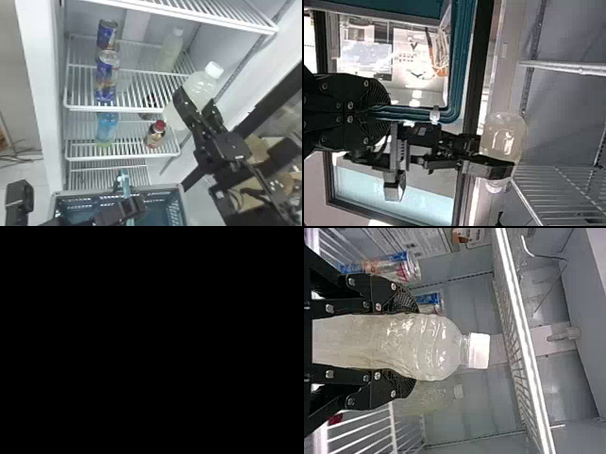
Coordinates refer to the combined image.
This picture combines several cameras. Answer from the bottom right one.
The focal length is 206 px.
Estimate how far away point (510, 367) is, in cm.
59.9
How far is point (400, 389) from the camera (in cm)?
15.7
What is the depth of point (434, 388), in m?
0.43
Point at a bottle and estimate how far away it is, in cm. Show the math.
Pixel: (426, 345)
Opposite edges: (399, 373), (402, 312)
Apparent size = √((402 − 399)² + (373 − 312)²) = 61 px
Physical size ≈ 4.5 cm
Depth = focal length × physical size / apparent size = 206 × 4.5 / 61 = 15.2 cm
